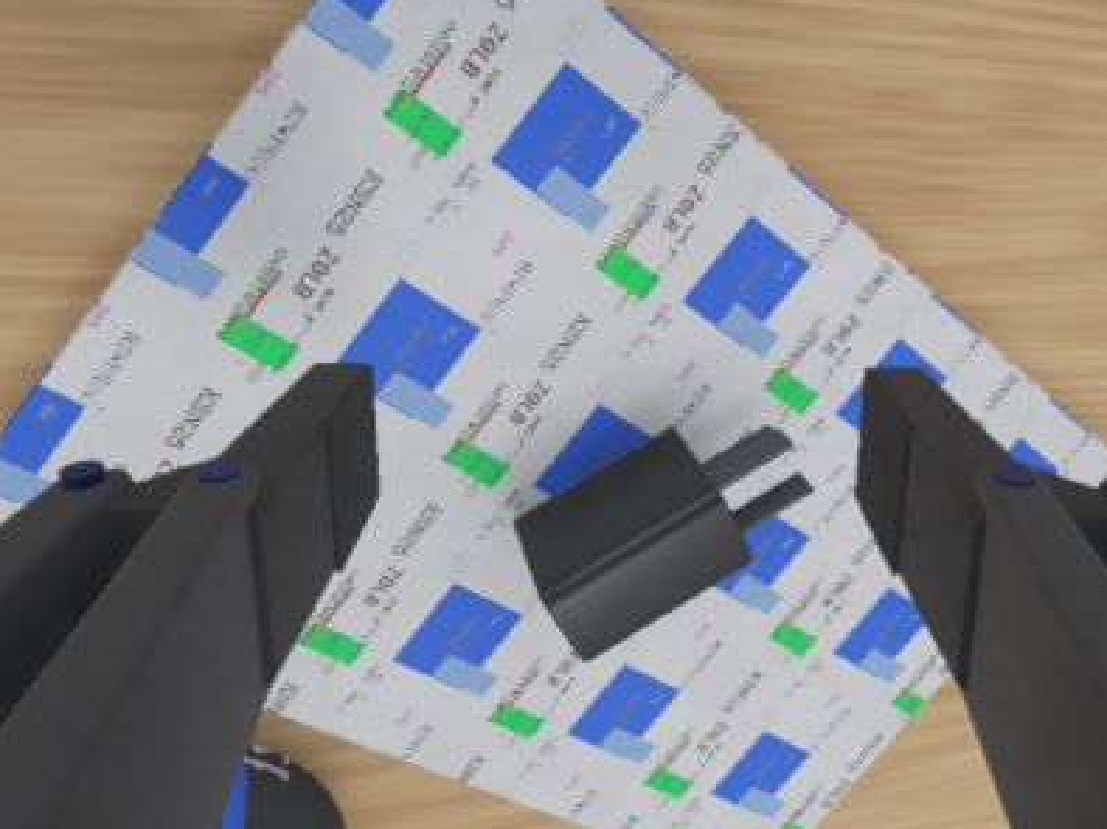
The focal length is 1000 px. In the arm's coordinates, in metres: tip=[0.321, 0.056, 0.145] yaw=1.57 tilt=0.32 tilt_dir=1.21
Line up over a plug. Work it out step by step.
Plug: at (647, 535)
Where the gripper would land: (547, 314)
Gap right in the picture ~ 0.012 m
Gap up in the picture ~ -0.035 m
Picture right, in the arm's axes = (cos(yaw), sin(yaw)) = (cos(1.57), sin(1.57)) = (0.001, 1.000)
Picture up, in the arm's axes = (-sin(yaw), cos(yaw)) = (-1.000, 0.001)
Move = gap right * picture right + gap up * picture up = 0.012 * (0.001, 1.000) + (-0.035) * (-1.000, 0.001) = (0.035, 0.012) m
Target = tip + move = (0.321, 0.056) + (0.035, 0.012) = (0.356, 0.068) m
Length of the move = sqrt(0.035**2 + 0.012**2) = 0.037 m
Lined up to begin with (within 0.02 m)? 0.037 >= 0.02, so no
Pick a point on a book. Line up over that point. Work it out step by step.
Book: at (521, 366)
Where the gripper would land: (547, 314)
Gap right in the picture ~ -0.006 m
Gap up in the picture ~ -0.010 m
Picture right, in the arm's axes = (cos(yaw), sin(yaw)) = (cos(1.57), sin(1.57)) = (0.001, 1.000)
Picture up, in the arm's axes = (-sin(yaw), cos(yaw)) = (-1.000, 0.001)
Move = gap right * picture right + gap up * picture up = -0.006 * (0.001, 1.000) + (-0.010) * (-1.000, 0.001) = (0.010, -0.006) m
Target = tip + move = (0.321, 0.056) + (0.010, -0.006) = (0.331, 0.050) m
Length of the move = sqrt(0.010**2 + (-0.006)**2) = 0.012 m
Lined up to begin with (within 0.02 m)? 0.012 < 0.02, so yes
